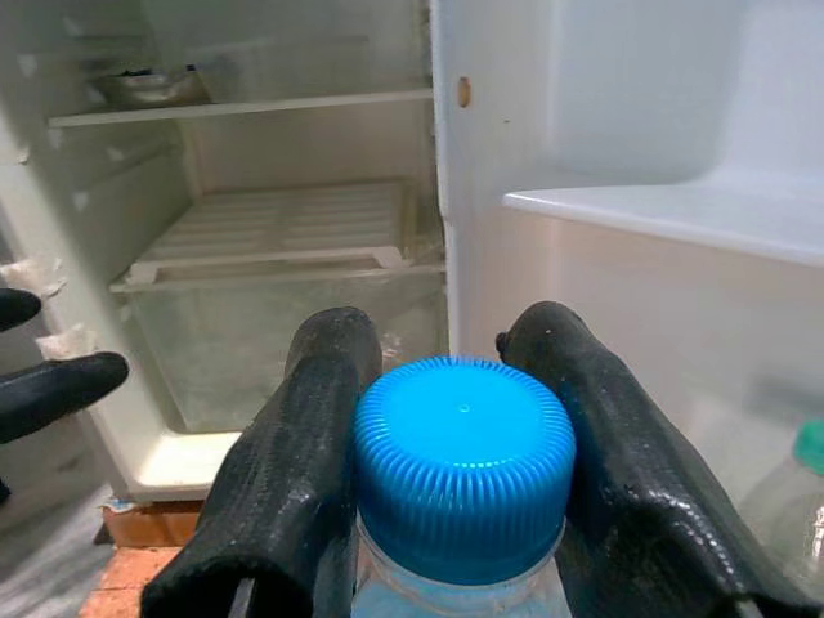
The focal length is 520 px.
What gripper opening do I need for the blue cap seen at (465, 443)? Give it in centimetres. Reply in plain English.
The blue cap seen at (465, 443): about 2.6 cm.

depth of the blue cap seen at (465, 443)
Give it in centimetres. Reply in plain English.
Somewhere near 6.4 cm.

